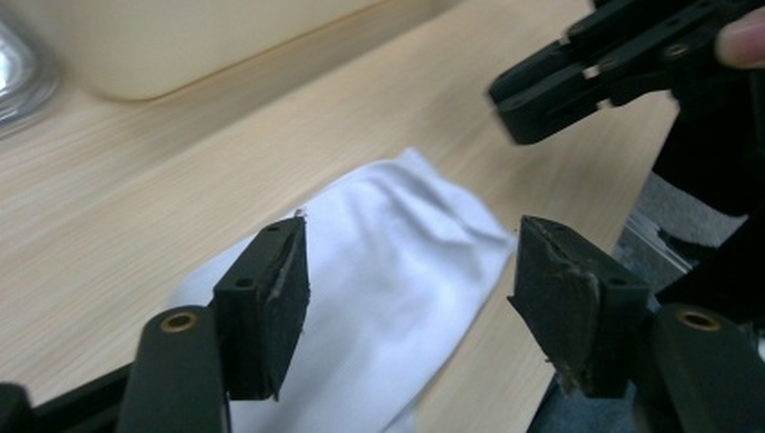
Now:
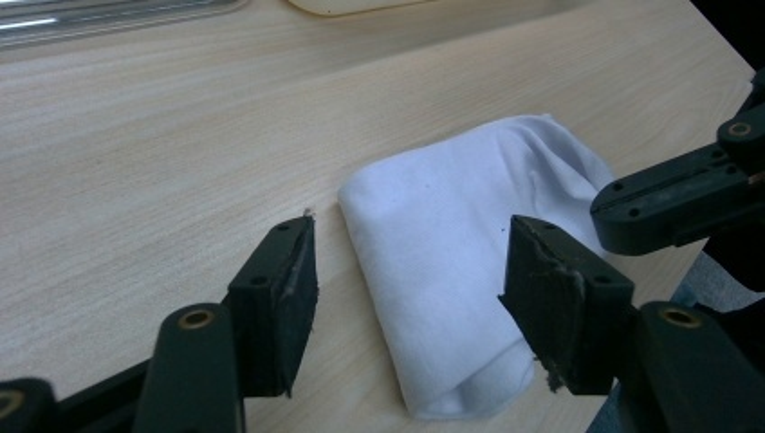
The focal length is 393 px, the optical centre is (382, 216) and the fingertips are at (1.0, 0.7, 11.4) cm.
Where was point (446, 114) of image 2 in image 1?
[308, 170]
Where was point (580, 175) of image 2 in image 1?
[444, 214]
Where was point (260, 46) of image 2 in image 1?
[74, 154]
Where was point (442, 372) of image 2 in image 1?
out of view
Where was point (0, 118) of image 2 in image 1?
out of view
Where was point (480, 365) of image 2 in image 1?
out of view
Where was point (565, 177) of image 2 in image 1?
[428, 221]
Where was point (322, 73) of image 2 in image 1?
[153, 164]
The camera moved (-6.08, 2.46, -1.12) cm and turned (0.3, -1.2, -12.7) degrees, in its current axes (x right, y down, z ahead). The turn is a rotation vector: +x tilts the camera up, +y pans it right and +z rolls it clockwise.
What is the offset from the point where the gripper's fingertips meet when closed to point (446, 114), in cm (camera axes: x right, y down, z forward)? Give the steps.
In image 1: (308, 170)
Lens distortion: small
Without the rotation = (308, 170) rotated by (-0.3, 1.2, 12.7) degrees = (328, 158)
Disparity in x = 328 - 446 = -118 px
Pixels from centre = 328 - 382 = -54 px
Depth = (focal length × move right - pixels from centre × move ahead) / disparity = (393 × (-6.08) - (-54) × (-1.12)) / (-118) = (-2389.44 - 60.48) / (-118) = -2449.92 / (-118) = 20.8 cm
Right of the camera = (x - centre x) × depth / focal length = (446 - 382) × 20.8 / 393 = 3.4 cm
Down from the camera = (y - centre y) × depth / focal length = (114 - 216) × 20.8 / 393 = -5.4 cm
From the fingertips = (right, down, depth) - fingertips = (3.4, -5.4, 20.8) - (1.0, 0.7, 11.4) = (2.4, -6.1, 9.4) cm
Would the fingertips close on that exact spot? no
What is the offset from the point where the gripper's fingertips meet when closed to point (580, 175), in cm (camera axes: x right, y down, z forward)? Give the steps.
In image 1: (444, 214)
Lens distortion: small
Without the rotation = (444, 214) rotated by (-0.3, 1.2, 12.7) degrees = (451, 231)
Disparity in x = 451 - 580 = -129 px
Pixels from centre = 451 - 382 = 69 px
Depth = (focal length × move right - pixels from centre × move ahead) / disparity = (393 × (-6.08) - 69 × (-1.12)) / (-129) = (-2389.44 - (-77.28)) / (-129) = -2312.16 / (-129) = 17.9 cm
Right of the camera = (x - centre x) × depth / focal length = (580 - 382) × 17.9 / 393 = 9.0 cm
Down from the camera = (y - centre y) × depth / focal length = (175 - 216) × 17.9 / 393 = -1.9 cm
From the fingertips = (right, down, depth) - fingertips = (9.0, -1.9, 17.9) - (1.0, 0.7, 11.4) = (8.0, -2.6, 6.5) cm
Would the fingertips close on that exact spot? no
